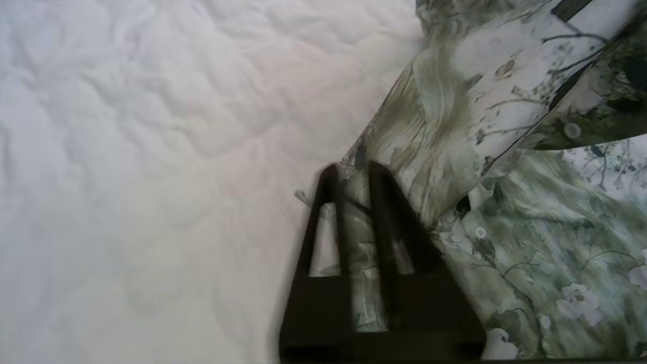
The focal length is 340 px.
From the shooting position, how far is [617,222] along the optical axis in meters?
0.40

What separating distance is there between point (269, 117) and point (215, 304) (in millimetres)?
235

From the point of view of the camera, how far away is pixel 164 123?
0.47 metres

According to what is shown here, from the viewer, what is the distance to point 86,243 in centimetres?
39.3

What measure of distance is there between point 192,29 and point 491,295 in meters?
0.56

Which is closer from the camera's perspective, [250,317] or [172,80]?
[250,317]

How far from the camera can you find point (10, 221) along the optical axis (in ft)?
1.34

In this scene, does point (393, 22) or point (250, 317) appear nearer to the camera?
point (250, 317)

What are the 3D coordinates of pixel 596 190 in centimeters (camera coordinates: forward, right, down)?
(41.2, 33.5, 1.1)

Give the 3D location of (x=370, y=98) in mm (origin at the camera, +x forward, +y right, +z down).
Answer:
(470, 65, -115)

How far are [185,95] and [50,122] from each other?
186mm

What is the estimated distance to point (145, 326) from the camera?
347 mm

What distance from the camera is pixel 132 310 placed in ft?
1.16

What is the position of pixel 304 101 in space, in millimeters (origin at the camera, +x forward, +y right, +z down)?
(459, -26, -108)

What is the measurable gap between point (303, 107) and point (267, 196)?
0.13 meters

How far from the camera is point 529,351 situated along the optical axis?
336 millimetres

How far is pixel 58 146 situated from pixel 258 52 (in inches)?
11.87

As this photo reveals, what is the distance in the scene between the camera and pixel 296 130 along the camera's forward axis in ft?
1.44

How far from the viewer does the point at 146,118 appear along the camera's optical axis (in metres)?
0.47

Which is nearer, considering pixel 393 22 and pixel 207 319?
pixel 207 319

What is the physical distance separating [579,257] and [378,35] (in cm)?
38.8
